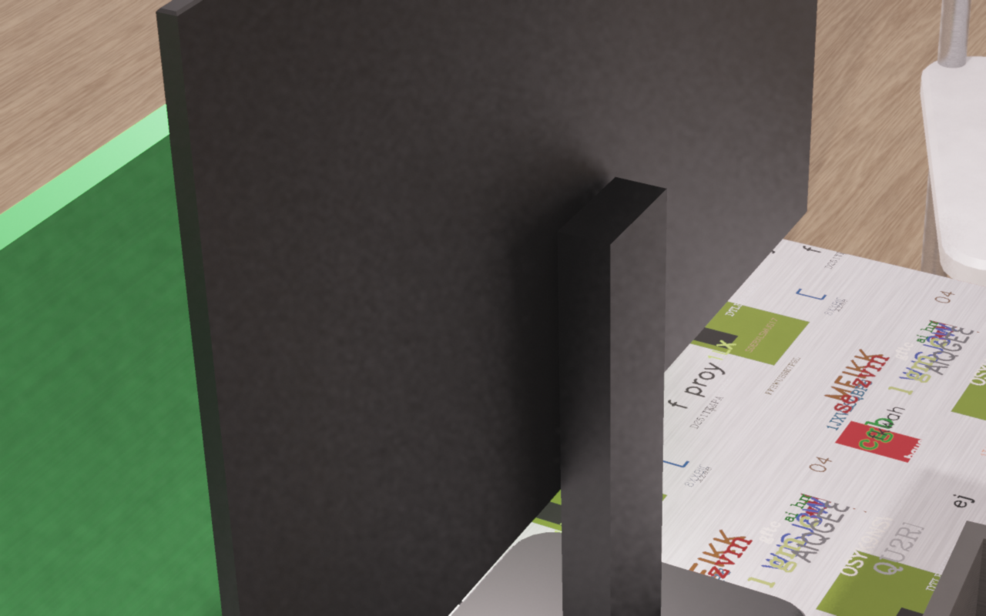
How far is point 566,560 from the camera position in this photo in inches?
41.67

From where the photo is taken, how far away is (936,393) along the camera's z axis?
4.476ft

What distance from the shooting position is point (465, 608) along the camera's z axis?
1.186 meters

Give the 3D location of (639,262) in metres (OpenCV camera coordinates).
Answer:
(0.063, -0.020, 0.993)

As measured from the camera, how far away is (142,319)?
3.518 feet

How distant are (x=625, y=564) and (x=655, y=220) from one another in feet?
0.556

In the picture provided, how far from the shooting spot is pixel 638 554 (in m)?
1.075

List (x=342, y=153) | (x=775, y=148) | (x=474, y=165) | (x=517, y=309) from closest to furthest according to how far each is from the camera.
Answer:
(x=342, y=153) < (x=474, y=165) < (x=517, y=309) < (x=775, y=148)

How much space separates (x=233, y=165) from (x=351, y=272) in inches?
3.80

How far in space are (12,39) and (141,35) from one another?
0.640ft

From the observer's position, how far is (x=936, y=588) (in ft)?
3.563

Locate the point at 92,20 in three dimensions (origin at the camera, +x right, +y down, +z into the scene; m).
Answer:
(-0.617, -0.443, 3.555)

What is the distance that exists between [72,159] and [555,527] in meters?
2.015

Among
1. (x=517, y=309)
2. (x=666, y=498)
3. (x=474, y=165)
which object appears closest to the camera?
(x=474, y=165)

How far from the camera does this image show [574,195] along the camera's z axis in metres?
0.981

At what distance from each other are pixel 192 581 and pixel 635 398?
276 mm

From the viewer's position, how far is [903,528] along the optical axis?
1.252m

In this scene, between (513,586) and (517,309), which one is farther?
(513,586)

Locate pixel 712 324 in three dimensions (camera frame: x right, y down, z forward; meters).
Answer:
(0.137, 0.010, 1.438)

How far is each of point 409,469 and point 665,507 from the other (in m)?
0.396

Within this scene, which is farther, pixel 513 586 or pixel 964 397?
pixel 964 397

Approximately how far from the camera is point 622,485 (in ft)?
3.400

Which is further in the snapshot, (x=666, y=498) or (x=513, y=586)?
(x=666, y=498)
